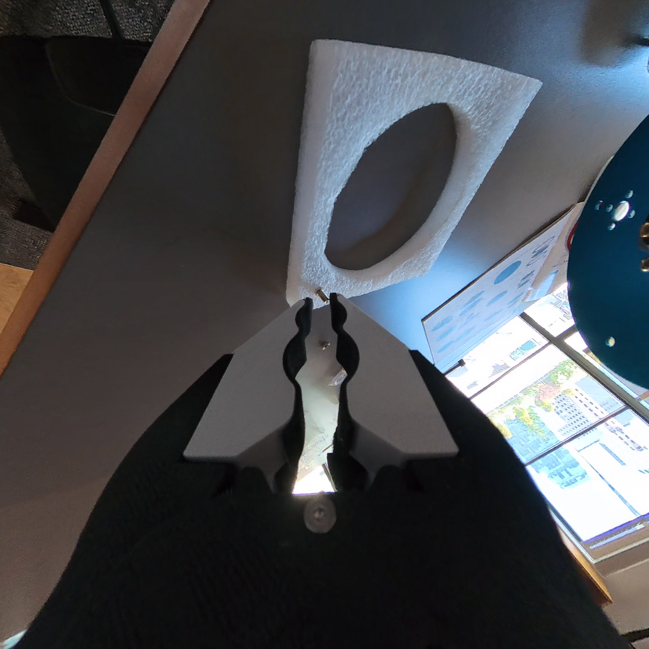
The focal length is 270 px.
In this image, the depth of the point at column 236, row 319 is roughly 16.3 cm.
The distance from the camera to the point at column 418, row 103 comes out to 10.8 cm.
The depth of the point at column 422, row 405 is 7.6 cm.
The point at column 480, row 225 appears at a camera distance of 23.3 cm.
The point at column 44, row 272 has a depth from the camera of 9.8 cm.
